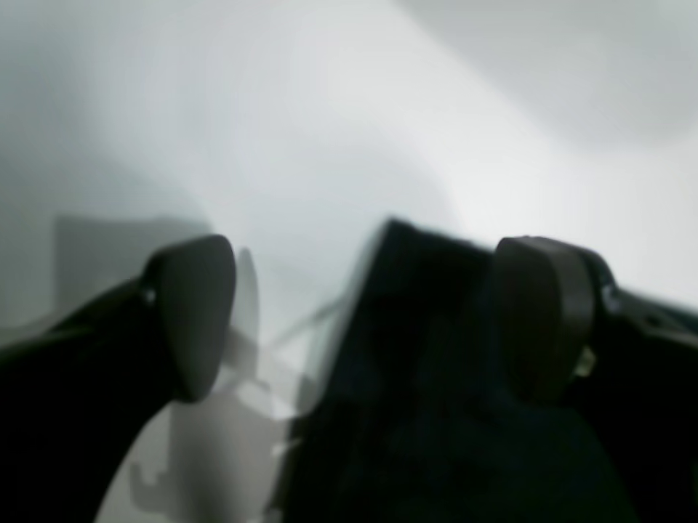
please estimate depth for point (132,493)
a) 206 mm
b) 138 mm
b)
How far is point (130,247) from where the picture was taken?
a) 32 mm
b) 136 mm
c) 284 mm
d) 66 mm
b)
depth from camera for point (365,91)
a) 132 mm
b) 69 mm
a)
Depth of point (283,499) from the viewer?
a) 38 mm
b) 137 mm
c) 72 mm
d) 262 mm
b)
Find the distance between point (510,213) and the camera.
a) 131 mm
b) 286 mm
a)
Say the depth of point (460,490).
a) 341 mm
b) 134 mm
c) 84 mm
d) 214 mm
b)
